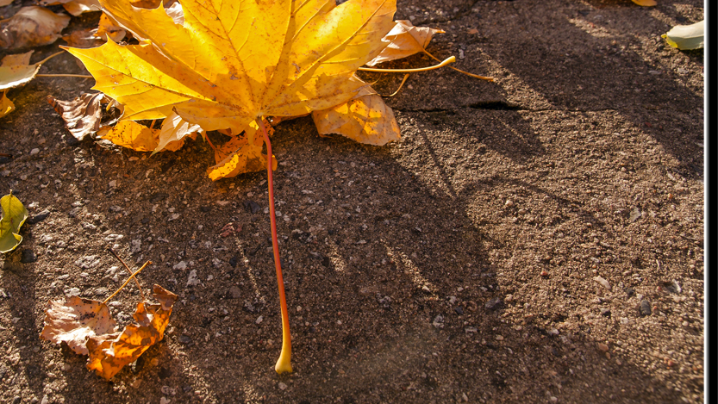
I want the one farther from the camera, the surface at (616,120) or the yellow maple leaf at (243,37).
The surface at (616,120)
Estimate how far the surface at (125,264) lies from the yellow maple leaf at (243,37) in the physical scene. Give it in centimeters. Roughly is fine.
11 cm
Check whether the distance from the camera to the dried stem at (282,296) is below 10 cm.
No
distance camera the surface at (287,104)
Give it in centimeters. Roughly is fine.
26 cm
Which of these two is further from the camera: the surface at (18,121), the surface at (125,264)?
The surface at (18,121)
